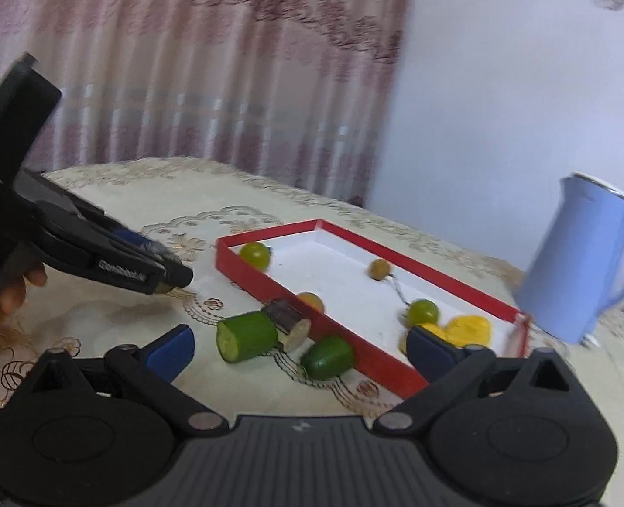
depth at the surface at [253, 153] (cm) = 111.0
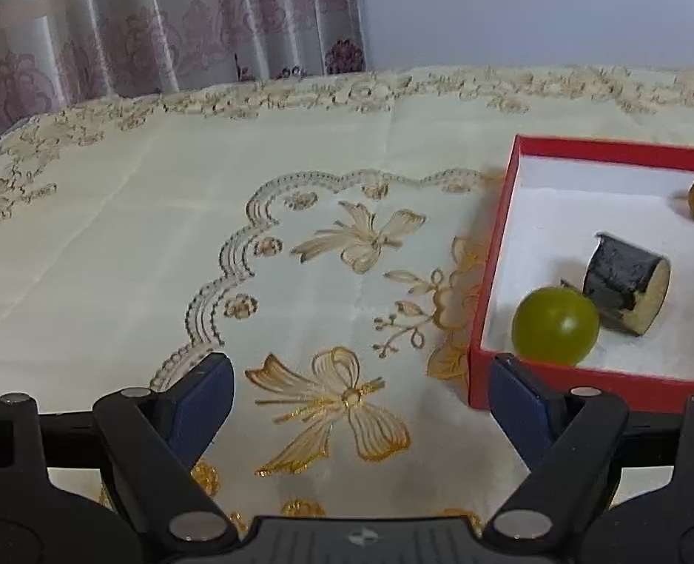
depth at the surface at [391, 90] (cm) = 49.7
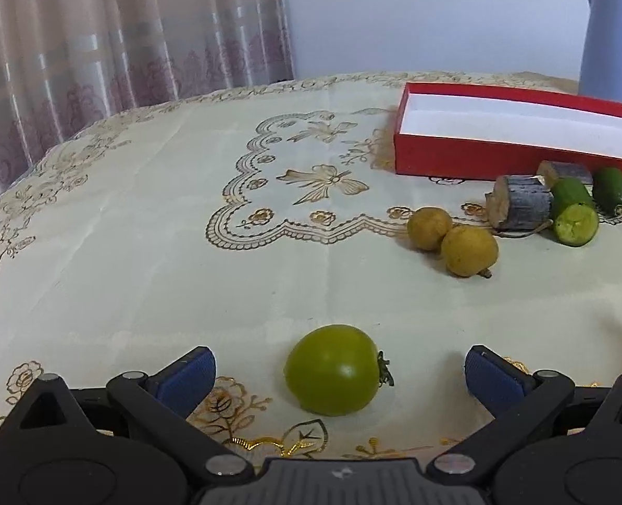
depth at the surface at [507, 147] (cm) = 25.2
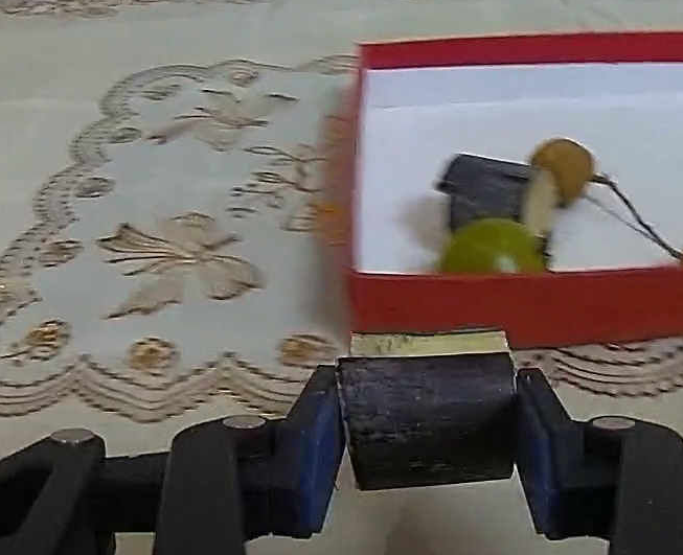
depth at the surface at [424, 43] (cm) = 37.2
